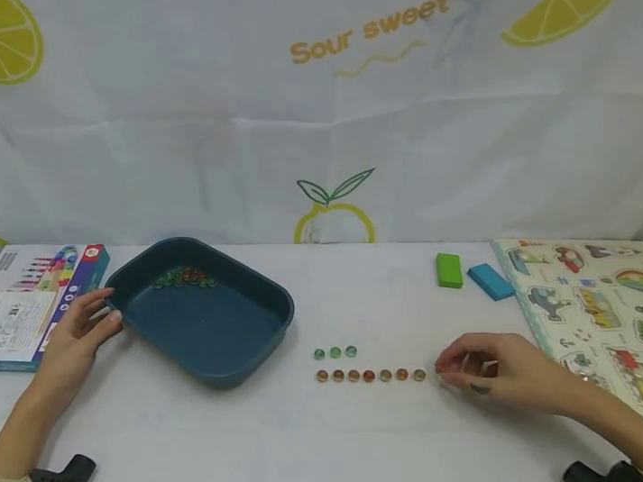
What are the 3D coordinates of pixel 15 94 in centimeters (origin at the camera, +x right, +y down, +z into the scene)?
(-37.6, -20.3, 46.3)

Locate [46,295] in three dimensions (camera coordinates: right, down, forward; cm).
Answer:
(-38.7, 8.6, 53.8)

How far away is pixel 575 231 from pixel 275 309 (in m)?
0.492

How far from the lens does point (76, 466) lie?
15.80 inches

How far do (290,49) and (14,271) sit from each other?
1.707 feet

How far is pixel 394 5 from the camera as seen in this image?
1.456 ft

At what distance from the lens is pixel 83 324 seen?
1.673 feet

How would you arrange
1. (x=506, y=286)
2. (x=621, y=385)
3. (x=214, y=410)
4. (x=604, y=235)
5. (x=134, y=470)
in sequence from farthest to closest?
1. (x=604, y=235)
2. (x=506, y=286)
3. (x=621, y=385)
4. (x=214, y=410)
5. (x=134, y=470)

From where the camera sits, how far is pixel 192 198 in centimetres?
62.4

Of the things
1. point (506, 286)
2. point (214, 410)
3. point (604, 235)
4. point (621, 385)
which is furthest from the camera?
point (604, 235)

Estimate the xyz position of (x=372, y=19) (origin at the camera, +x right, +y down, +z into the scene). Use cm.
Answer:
(5.1, -25.4, 44.8)

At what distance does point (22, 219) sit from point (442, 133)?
0.657m

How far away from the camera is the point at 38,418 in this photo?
1.302 feet

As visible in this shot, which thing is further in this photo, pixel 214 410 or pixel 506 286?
pixel 506 286

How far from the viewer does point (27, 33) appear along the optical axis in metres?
0.409

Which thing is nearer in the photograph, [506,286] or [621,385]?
[621,385]

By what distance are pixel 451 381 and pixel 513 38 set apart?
43.5cm

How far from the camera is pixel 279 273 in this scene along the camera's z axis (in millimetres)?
640

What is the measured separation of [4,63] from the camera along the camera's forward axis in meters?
0.424

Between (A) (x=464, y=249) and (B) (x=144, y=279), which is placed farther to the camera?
(A) (x=464, y=249)

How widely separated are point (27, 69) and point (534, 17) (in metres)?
0.571

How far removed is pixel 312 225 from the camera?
2.189 ft

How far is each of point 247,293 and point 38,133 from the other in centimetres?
37.9
